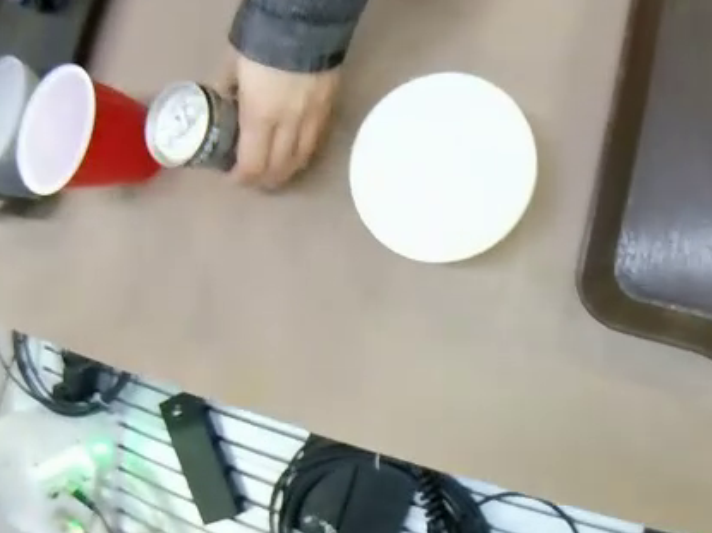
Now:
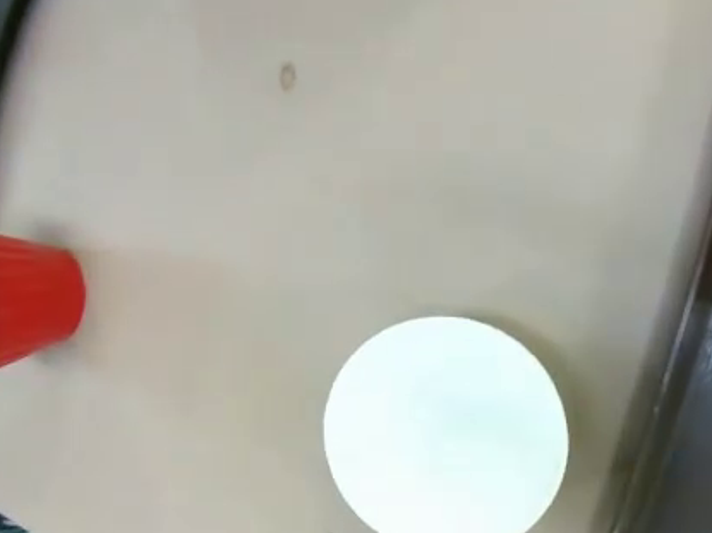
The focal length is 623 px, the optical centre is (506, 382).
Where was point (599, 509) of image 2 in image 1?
[578, 244]
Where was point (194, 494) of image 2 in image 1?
[247, 283]
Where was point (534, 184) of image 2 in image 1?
[508, 6]
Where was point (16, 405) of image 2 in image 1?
[100, 247]
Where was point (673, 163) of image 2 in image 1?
out of view
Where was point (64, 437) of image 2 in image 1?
[140, 263]
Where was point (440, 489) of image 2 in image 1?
[437, 200]
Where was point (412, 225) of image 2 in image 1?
[421, 45]
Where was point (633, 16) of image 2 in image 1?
out of view
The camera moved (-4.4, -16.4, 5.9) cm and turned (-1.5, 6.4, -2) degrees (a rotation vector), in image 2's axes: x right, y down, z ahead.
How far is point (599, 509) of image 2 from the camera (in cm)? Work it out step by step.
Match in image 1: (578, 244)
Lens distortion: small
Corrected for the turn = (578, 244) rotated by (1.5, -6.4, 2) degrees = (513, 229)
Parallax in y = 229 - 509 = -280 px
Pixels from centre = 229 - 382 = -153 px
Depth = (focal length · move down - pixels from centre · move ahead) / parallax = (623 · (-16.4) - (-153) · 5.9) / (-280) = (-10217.2 - (-902.7)) / (-280) = -9314.5 / (-280) = 33.3 cm
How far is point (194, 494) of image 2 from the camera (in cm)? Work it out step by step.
Match in image 1: (247, 283)
Lens distortion: too large to triangulate
Depth by eye ≈ 35.5 cm
